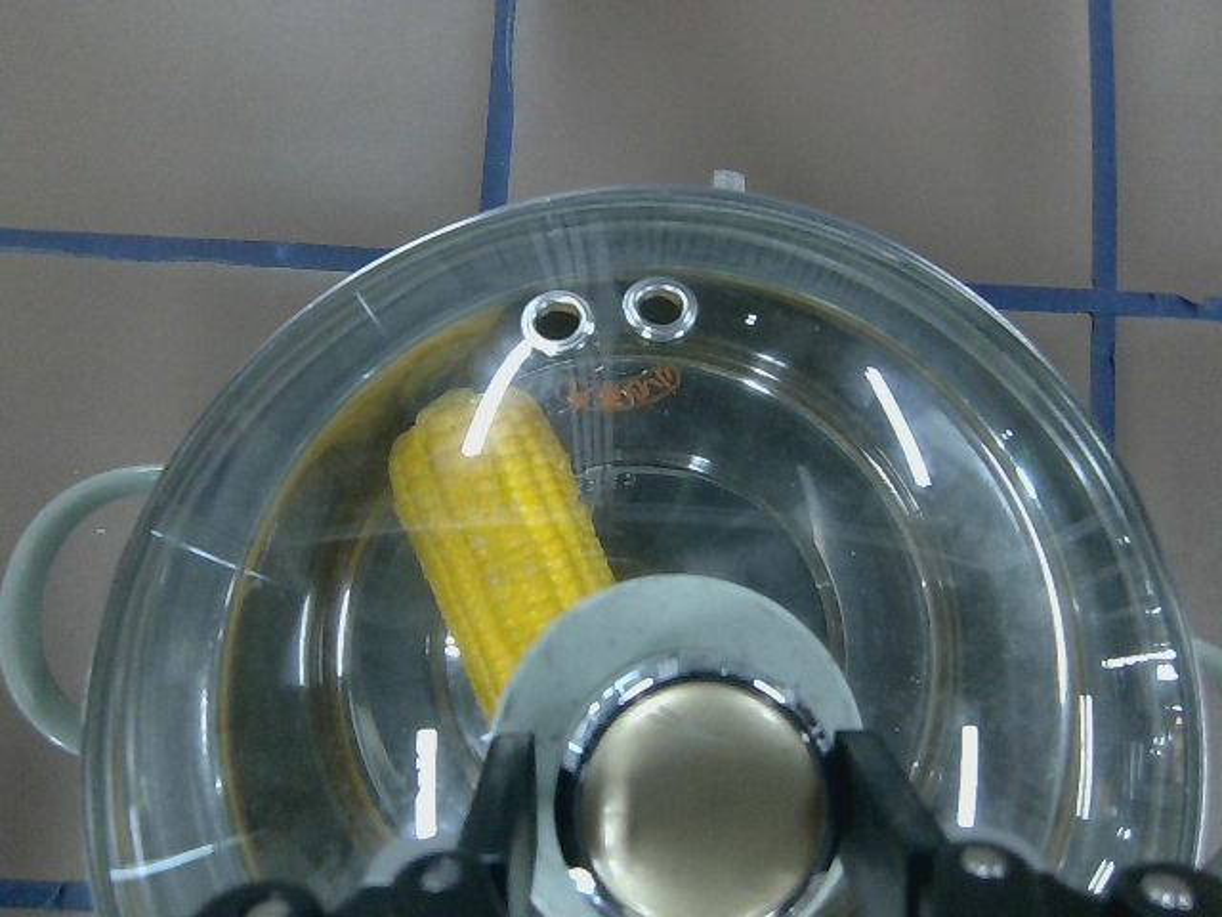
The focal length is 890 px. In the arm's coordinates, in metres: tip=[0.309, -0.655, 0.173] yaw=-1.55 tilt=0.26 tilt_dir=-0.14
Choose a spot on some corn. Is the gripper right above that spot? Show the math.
Corn: at (499, 526)
Spot straight below the gripper: (680, 778)
Gap right in the picture ≈ -0.039 m
Gap up in the picture ≈ 0.051 m
Picture right, in the arm's axes = (cos(yaw), sin(yaw)) = (cos(-1.55), sin(-1.55)) = (0.021, -1.000)
Picture up, in the arm's axes = (-sin(yaw), cos(yaw)) = (1.000, 0.021)
Move = gap right × picture right + gap up × picture up = -0.039 × (0.021, -1.000) + 0.051 × (1.000, 0.021) = (0.050, 0.040) m
New position = tip + move = (0.309, -0.655) + (0.050, 0.040) = (0.359, -0.615) m
Distance to move = √(0.050² + 0.040²) = 0.064 m
Lined up (within 0.02 m)? 0.064 ≥ 0.02, so no
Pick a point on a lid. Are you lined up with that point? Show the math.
Lid: at (739, 438)
Spot straight below the gripper: (680, 778)
Gap right in the picture ≈ 0.029 m
Gap up in the picture ≈ 0.076 m
Picture right, in the arm's axes = (cos(yaw), sin(yaw)) = (cos(-1.55), sin(-1.55)) = (0.021, -1.000)
Picture up, in the arm's axes = (-sin(yaw), cos(yaw)) = (1.000, 0.021)
Move = gap right × picture right + gap up × picture up = 0.029 × (0.021, -1.000) + 0.076 × (1.000, 0.021) = (0.077, -0.027) m
New position = tip + move = (0.309, -0.655) + (0.077, -0.027) = (0.386, -0.682) m
Distance to move = √(0.077² + (-0.027)²) = 0.082 m
Lined up (within 0.02 m)? 0.082 ≥ 0.02, so no
